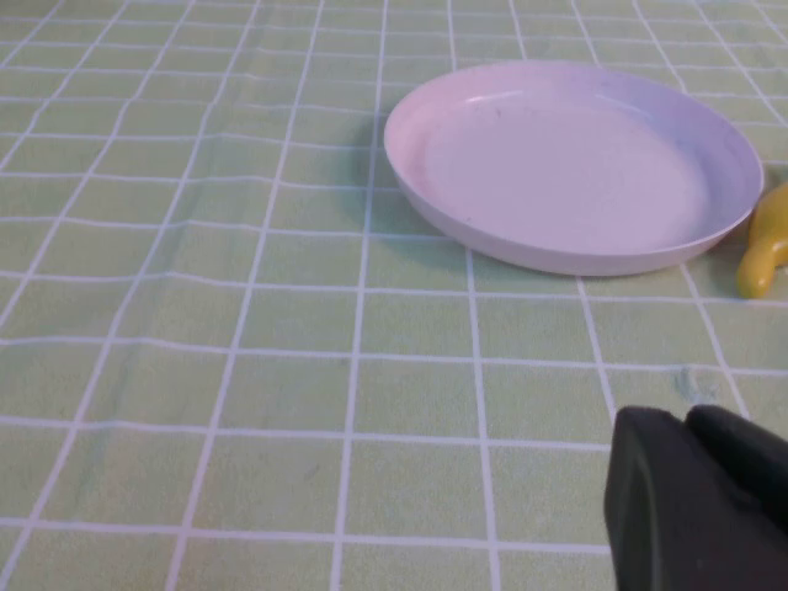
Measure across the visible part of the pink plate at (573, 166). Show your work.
Real span ≈ 18.0 cm
Edges: (384, 138), (757, 200)
Apparent span = √((757 - 384)² + (200 - 138)²) = 378 px
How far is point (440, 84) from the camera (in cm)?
42.7
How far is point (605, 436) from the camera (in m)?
0.266
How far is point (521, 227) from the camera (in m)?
0.357
